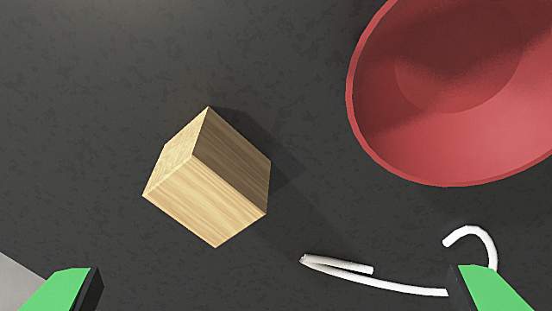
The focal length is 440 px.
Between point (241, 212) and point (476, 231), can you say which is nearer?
point (241, 212)

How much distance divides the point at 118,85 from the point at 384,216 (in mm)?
180

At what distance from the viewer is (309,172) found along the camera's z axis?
0.877ft

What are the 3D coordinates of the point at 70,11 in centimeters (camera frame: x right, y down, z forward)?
(-10.2, -7.1, 21.6)

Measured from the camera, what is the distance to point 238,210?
223mm

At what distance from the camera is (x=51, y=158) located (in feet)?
0.886

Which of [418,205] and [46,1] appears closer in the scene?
[46,1]

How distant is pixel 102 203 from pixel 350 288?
0.188 meters

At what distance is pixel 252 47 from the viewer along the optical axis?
223 mm

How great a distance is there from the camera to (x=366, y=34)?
18.3cm

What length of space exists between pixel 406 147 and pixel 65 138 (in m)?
0.196

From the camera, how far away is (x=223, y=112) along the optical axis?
0.806 ft

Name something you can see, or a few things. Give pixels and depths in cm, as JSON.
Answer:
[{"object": "bowl", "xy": [454, 89], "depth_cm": 22.7}, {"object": "block", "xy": [210, 180], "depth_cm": 21.2}]

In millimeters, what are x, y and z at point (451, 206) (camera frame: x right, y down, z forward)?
(111, 33, 278)

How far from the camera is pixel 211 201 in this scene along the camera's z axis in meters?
0.220

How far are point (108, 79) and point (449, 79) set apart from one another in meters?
0.180

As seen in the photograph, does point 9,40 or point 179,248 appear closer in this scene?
point 9,40

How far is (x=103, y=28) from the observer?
0.221 meters
